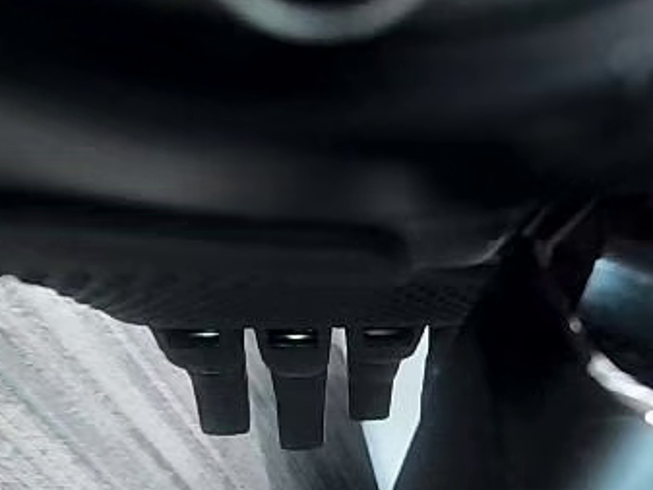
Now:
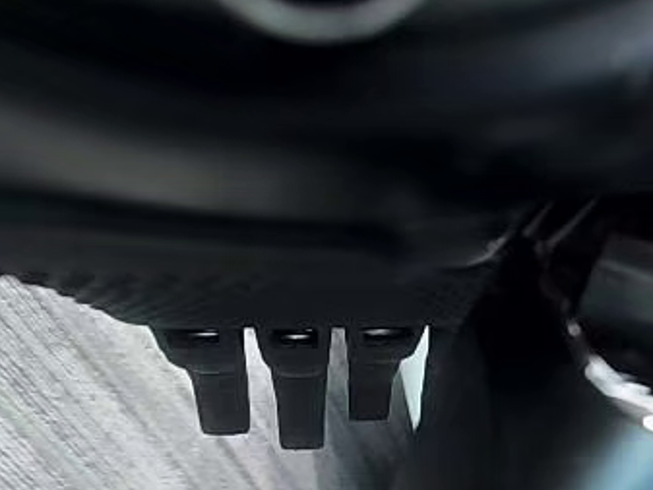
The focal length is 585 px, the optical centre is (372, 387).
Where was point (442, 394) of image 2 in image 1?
on the gripper
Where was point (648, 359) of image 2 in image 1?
on the gripper
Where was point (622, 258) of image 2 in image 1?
on the gripper
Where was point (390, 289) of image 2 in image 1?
on the gripper
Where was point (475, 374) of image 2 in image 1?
on the gripper
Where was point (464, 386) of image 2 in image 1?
on the gripper
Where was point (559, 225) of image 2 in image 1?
on the gripper
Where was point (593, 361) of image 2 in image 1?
on the gripper
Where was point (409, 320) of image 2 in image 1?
on the gripper
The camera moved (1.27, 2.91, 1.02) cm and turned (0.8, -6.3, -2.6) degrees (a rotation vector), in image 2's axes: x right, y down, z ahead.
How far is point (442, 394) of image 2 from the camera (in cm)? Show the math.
In image 1: it moves with the camera, so can't triangulate
Depth by eye ≈ 6.7 cm
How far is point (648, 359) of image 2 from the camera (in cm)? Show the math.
In image 1: it moves with the camera, so can't triangulate
Depth by eye ≈ 6.3 cm
